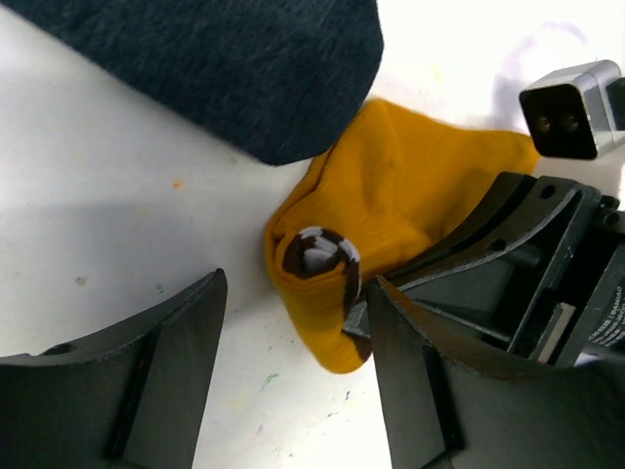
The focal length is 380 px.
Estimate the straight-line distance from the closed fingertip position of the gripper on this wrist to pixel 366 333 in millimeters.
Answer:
53

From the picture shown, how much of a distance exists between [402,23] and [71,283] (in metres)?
0.17

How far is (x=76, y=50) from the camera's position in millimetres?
99

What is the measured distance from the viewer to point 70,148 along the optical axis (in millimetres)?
108

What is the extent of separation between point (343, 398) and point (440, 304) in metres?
0.10

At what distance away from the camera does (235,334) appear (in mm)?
166

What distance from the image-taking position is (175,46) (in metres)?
0.11

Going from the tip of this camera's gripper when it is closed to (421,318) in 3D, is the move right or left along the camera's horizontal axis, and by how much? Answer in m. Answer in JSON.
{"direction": "right", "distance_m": 0.034}

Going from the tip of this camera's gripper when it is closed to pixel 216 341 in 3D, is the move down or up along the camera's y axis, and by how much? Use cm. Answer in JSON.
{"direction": "down", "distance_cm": 2.0}

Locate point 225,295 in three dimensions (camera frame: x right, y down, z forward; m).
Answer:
(-0.034, 0.023, 0.149)

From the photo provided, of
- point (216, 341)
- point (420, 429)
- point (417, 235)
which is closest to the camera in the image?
point (420, 429)

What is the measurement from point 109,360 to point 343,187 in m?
0.12

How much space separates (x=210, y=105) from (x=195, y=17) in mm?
25

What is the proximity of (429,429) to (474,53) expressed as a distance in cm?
20.3

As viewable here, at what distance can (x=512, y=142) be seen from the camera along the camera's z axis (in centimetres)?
23.9

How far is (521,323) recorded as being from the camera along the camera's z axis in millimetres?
172

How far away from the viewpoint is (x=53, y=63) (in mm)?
100

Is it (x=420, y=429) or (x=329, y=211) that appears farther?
(x=329, y=211)

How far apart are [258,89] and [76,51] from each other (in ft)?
0.17

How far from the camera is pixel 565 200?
0.536ft

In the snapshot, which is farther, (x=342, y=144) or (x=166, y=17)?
(x=342, y=144)

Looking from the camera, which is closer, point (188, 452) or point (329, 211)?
point (188, 452)

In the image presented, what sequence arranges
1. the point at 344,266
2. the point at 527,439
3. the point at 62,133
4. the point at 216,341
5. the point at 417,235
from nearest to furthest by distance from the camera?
the point at 527,439, the point at 62,133, the point at 216,341, the point at 344,266, the point at 417,235

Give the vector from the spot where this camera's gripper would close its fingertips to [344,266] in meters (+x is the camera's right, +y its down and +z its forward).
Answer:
(0.020, -0.005, 0.011)

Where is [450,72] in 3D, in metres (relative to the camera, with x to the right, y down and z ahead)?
(0.073, -0.086, 0.199)

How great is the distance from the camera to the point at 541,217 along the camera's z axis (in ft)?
0.54

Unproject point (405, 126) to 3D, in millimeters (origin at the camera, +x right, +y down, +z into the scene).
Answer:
(47, -54, 188)
